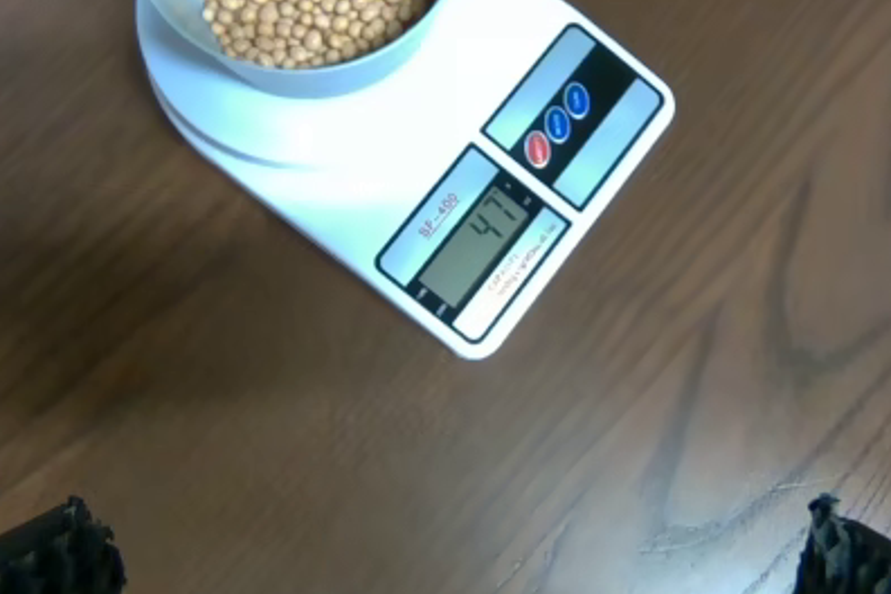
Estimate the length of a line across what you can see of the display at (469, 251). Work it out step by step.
Actual size ≈ 5.2 cm
Edges: (437, 293), (512, 198)
Size in pixels = √((512 - 437)² + (293 - 198)²) = 121 px
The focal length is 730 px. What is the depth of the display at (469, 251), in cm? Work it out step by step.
Distance from the camera = focal length × actual size / size in pixels = 730 × 5.2 / 121 = 31.4 cm
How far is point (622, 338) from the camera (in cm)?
31.9
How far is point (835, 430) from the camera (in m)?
0.315
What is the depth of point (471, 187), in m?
0.308
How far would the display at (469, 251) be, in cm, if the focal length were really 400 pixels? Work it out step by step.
Distance from the camera = focal length × actual size / size in pixels = 400 × 5.2 / 121 = 17.2 cm
